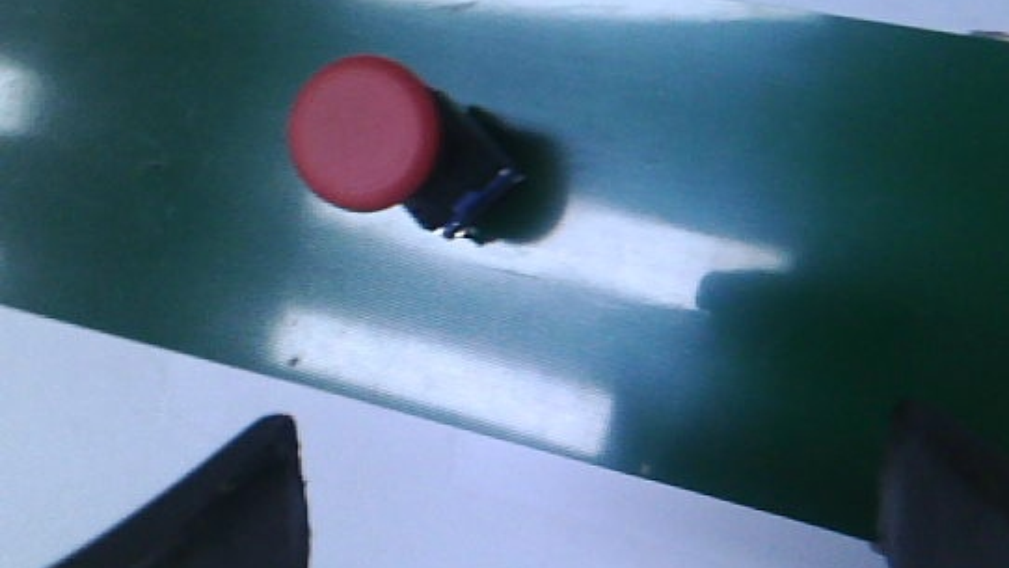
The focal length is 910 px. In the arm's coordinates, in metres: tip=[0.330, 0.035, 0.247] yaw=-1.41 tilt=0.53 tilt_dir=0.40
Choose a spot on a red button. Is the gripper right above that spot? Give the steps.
Red button: pixel (365, 131)
Spot straight below the gripper: (684, 415)
Gap right in the image: about -0.069 m
Gap up in the image: about 0.071 m
Image right, in the arm's axes = (cos(yaw), sin(yaw)) = (cos(-1.41), sin(-1.41)) = (0.160, -0.987)
Image up, in the arm's axes = (-sin(yaw), cos(yaw)) = (0.987, 0.160)
Move = gap right * image right + gap up * image up = -0.069 * (0.160, -0.987) + 0.071 * (0.987, 0.160) = (0.059, 0.079) m
Goal = tip + move = (0.330, 0.035) + (0.059, 0.079) = (0.389, 0.114) m
Length of the move = sqrt(0.059^2 + 0.079^2) = 0.099 m
Lined up (within 0.02 m)? 0.099 >= 0.02, so no
